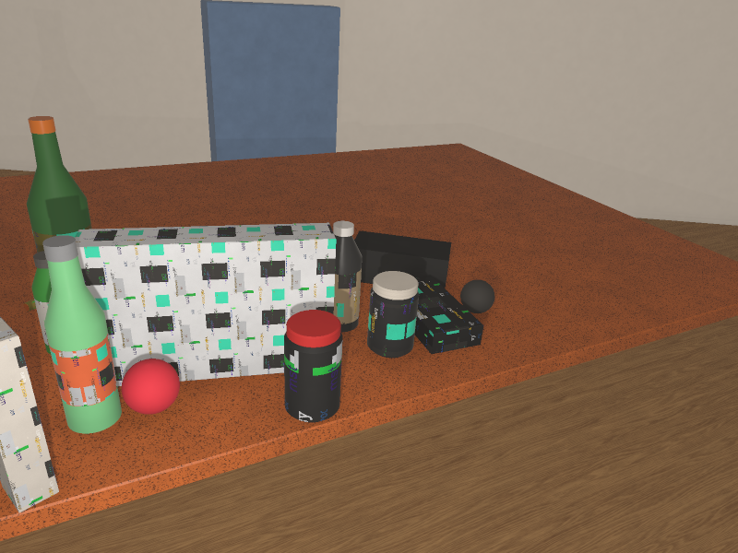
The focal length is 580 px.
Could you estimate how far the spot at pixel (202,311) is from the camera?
72.3 cm
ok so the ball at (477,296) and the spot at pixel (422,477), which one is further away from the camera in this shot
The spot at pixel (422,477)
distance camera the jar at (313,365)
66.1 cm
